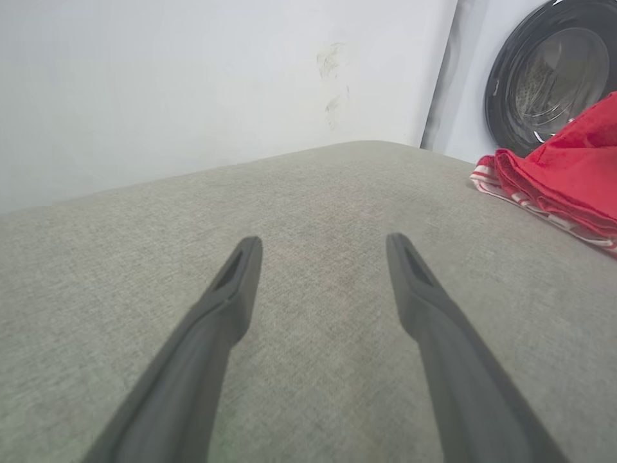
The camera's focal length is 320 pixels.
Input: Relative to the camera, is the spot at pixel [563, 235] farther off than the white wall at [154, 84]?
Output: no
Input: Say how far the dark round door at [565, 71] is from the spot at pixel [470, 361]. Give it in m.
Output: The distance is about 1.177 m.
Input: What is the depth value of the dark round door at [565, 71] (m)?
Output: I'd say 0.832 m.
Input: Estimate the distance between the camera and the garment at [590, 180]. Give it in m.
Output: Roughly 0.279 m from the viewpoint.
